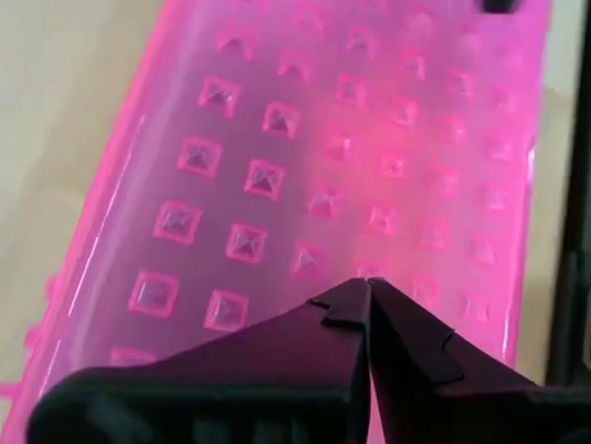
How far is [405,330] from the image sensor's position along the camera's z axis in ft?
0.24

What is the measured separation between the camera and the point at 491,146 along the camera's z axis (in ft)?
0.50

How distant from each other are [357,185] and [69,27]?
0.11m

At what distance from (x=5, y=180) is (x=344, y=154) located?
10.7cm

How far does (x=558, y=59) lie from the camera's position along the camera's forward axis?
194 mm

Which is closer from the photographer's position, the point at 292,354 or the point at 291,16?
the point at 292,354

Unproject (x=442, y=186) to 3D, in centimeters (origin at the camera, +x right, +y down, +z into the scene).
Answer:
(5.1, -1.2, 14.2)

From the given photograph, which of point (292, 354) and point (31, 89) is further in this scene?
point (31, 89)

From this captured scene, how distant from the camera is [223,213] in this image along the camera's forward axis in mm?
123

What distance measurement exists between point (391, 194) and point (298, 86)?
0.152ft

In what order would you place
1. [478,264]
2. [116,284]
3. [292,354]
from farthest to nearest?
[478,264] → [116,284] → [292,354]

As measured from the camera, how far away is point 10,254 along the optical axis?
0.13m

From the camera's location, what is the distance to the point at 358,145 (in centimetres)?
13.5

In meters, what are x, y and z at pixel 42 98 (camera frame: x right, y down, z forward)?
(-0.083, -0.041, 0.139)

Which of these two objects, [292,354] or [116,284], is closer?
[292,354]

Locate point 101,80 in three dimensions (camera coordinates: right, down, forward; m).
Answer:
(-0.066, -0.049, 0.145)

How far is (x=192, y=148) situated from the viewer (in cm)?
12.3

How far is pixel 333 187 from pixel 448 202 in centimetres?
4.2

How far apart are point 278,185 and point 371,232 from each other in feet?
0.11

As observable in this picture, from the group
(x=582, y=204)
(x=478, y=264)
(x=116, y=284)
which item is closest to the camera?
(x=116, y=284)

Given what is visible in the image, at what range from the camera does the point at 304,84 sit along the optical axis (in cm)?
13.5

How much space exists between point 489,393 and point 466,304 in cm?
10.4

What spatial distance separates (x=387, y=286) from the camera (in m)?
0.10
